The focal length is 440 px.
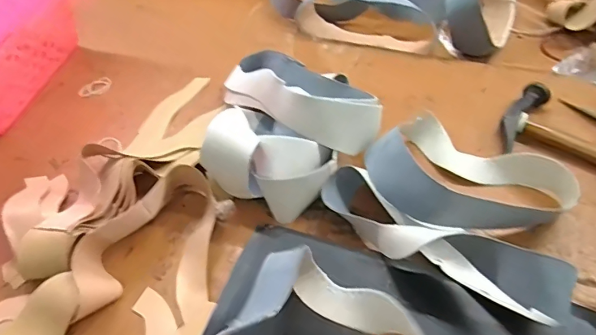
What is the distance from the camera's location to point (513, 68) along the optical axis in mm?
671

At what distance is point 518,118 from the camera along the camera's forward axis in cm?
55.8

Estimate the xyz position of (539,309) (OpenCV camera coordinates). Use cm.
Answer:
(19.2, 11.3, 34.9)

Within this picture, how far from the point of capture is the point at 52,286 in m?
0.43

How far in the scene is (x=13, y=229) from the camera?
48.4 cm

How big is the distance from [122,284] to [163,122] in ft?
0.85

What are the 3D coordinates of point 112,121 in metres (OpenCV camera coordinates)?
(-0.278, -0.069, 0.652)

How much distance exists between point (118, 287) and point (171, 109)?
0.956 feet

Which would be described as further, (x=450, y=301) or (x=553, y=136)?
(x=553, y=136)

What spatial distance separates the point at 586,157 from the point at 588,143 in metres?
0.02

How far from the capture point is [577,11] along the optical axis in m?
0.71

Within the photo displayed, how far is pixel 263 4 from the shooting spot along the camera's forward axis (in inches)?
35.77

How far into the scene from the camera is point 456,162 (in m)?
0.54

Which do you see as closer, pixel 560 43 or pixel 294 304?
pixel 294 304

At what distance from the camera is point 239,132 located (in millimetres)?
478

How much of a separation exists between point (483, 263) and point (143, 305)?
0.33 metres

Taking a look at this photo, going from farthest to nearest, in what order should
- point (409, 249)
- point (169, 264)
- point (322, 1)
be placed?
point (322, 1)
point (169, 264)
point (409, 249)

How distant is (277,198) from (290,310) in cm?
13.5

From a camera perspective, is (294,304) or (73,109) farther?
(73,109)

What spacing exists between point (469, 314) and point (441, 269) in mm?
48

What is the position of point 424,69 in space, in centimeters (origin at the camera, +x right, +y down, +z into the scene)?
(19.3, -14.9, 67.1)

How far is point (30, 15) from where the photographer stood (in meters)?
0.64

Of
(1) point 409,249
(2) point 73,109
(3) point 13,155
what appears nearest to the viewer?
(1) point 409,249
